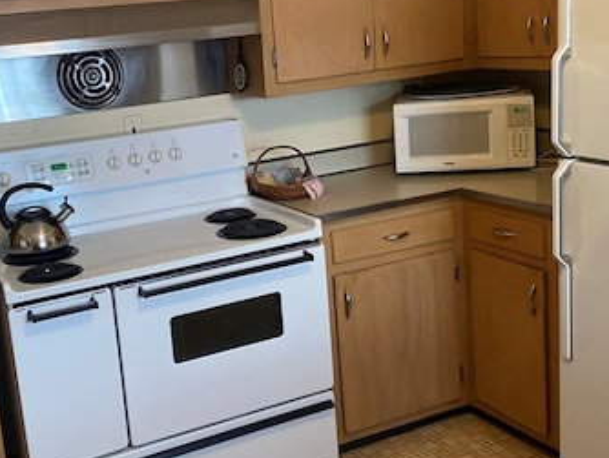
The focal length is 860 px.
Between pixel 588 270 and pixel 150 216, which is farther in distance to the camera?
pixel 150 216

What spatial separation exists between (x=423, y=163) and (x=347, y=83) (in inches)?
17.5

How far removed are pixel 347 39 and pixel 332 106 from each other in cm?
43

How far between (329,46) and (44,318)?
1.45m

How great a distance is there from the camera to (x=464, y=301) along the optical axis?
10.7 ft

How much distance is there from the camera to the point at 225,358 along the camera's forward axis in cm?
269

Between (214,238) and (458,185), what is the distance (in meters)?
0.96

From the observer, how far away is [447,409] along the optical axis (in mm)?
3334

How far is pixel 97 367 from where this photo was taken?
2500mm

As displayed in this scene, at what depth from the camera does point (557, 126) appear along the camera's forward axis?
7.85 feet

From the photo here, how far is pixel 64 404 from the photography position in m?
2.47

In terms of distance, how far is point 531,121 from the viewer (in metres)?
3.23

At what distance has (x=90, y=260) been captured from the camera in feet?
8.62

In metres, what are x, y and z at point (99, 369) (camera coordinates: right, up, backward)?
(-0.61, -0.42, -2.50)

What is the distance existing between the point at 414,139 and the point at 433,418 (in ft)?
3.55

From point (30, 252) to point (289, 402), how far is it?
97 cm

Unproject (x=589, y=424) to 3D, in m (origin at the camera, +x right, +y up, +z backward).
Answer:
(0.81, -0.56, -2.53)

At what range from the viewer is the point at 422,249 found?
3121mm

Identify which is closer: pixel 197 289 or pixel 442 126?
pixel 197 289

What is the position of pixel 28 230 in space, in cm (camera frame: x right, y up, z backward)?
(-85, -1, -258)

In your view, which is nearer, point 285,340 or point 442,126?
point 285,340
